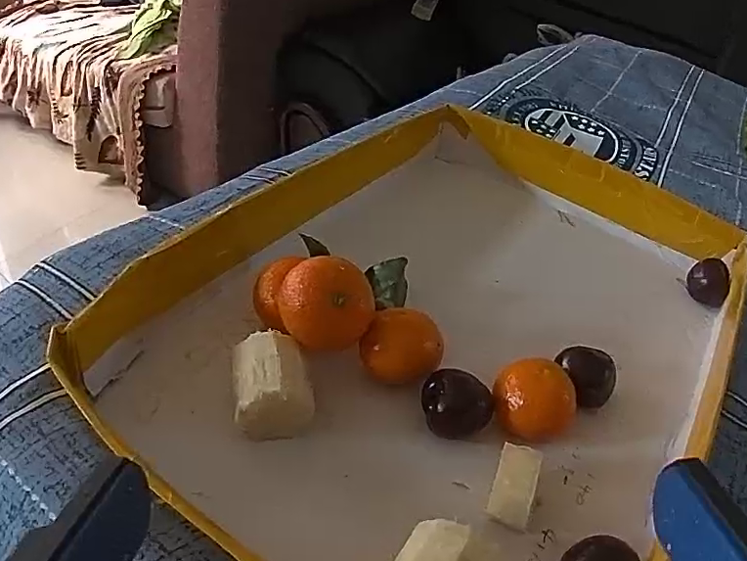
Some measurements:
[request] Can I get the width of the dark purple round fruit @ (457, 402) (cm)?
[reply] approximately 2.8 centimeters
